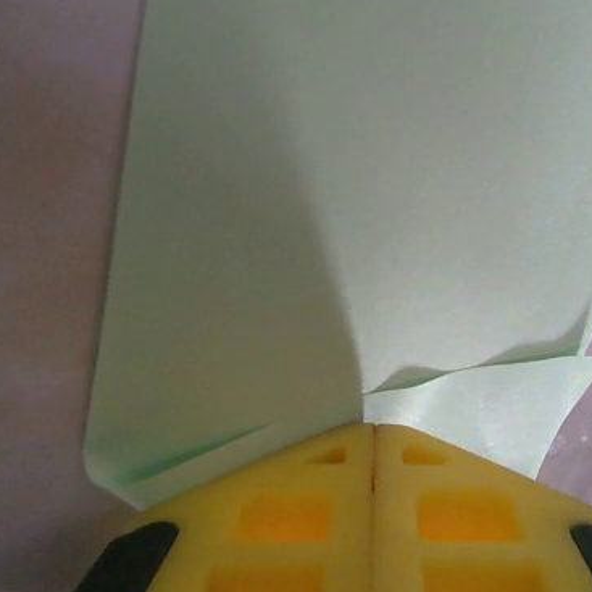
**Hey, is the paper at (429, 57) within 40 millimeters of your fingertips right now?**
no

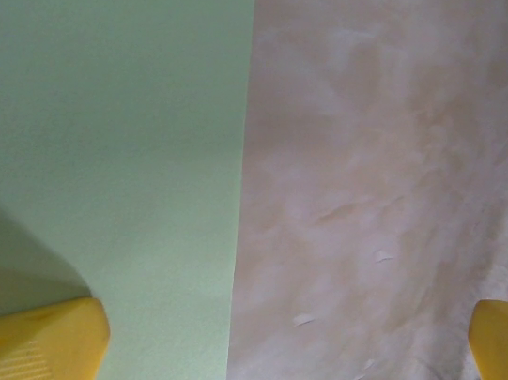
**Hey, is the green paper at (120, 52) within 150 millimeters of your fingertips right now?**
yes

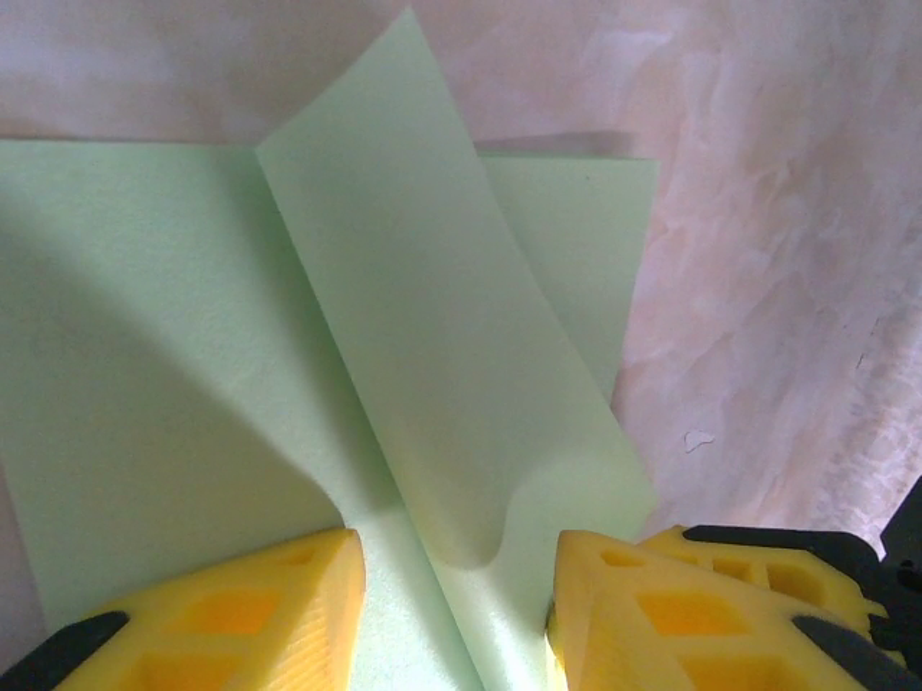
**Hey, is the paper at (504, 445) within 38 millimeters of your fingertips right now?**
yes

